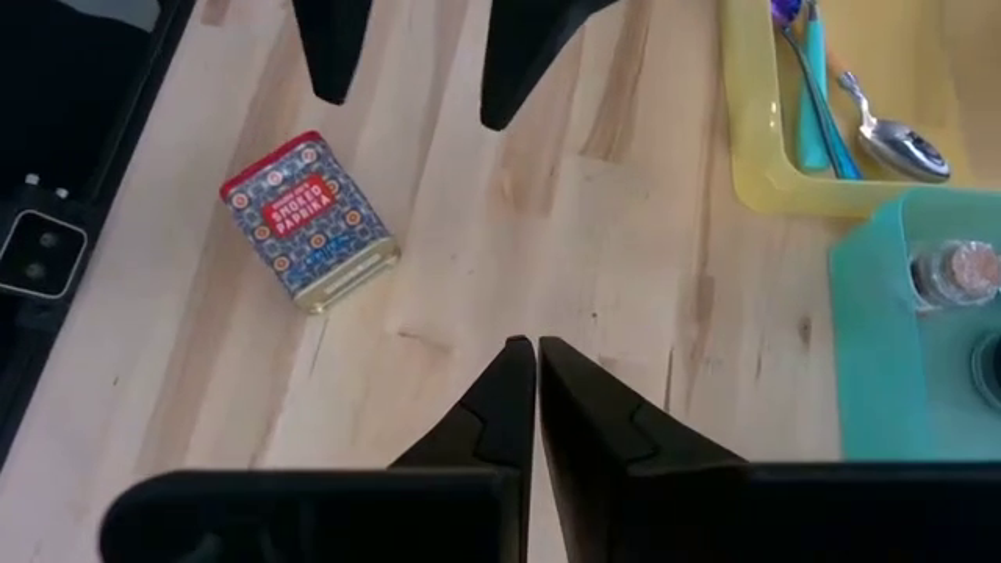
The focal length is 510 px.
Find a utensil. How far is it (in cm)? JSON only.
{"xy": [898, 147], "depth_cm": 33.1}
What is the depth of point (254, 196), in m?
0.279
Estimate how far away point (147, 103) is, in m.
0.335
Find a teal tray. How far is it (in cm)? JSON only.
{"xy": [918, 416], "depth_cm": 24.7}
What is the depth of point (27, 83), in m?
0.330
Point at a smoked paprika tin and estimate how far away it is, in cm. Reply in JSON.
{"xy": [307, 219], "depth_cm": 27.9}
